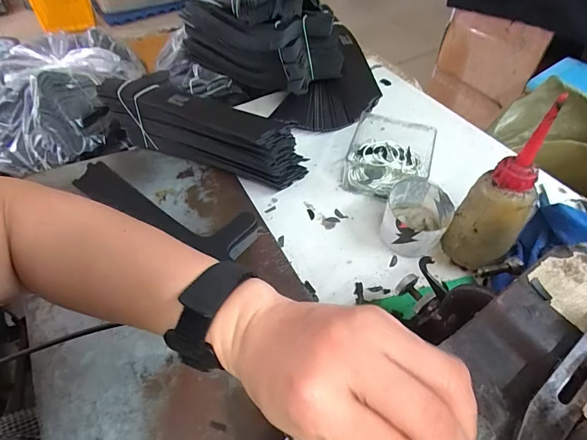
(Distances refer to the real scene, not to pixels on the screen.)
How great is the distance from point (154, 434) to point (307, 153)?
361 mm

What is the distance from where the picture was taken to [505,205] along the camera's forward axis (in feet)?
1.100

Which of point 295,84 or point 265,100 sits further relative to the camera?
point 265,100

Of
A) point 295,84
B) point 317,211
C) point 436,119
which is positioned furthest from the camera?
point 436,119

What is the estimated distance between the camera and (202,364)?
0.214 meters

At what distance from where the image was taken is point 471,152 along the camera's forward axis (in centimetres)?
52.8

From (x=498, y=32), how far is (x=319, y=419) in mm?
1583

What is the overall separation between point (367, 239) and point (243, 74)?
1.076 ft

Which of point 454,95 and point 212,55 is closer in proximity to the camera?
point 212,55

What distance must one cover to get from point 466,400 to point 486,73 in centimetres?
159.5

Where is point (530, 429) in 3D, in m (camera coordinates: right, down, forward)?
(0.110, 0.097, 0.173)

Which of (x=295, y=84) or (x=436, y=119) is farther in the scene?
(x=436, y=119)

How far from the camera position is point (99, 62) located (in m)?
0.531

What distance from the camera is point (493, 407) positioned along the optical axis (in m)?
0.189

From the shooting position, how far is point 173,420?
30.9 cm

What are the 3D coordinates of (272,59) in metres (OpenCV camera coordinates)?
(-0.031, -0.230, 0.534)

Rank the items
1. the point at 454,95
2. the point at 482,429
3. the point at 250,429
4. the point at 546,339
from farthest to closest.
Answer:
the point at 454,95, the point at 250,429, the point at 546,339, the point at 482,429

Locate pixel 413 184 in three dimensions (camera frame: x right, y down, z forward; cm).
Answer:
(13.4, -4.0, 41.5)

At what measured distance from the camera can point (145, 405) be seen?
0.315 meters

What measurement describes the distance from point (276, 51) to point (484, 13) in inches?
46.90

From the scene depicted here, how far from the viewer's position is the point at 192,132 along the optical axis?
45.0 centimetres

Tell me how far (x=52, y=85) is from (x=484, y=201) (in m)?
0.556

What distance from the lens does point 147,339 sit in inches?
13.89
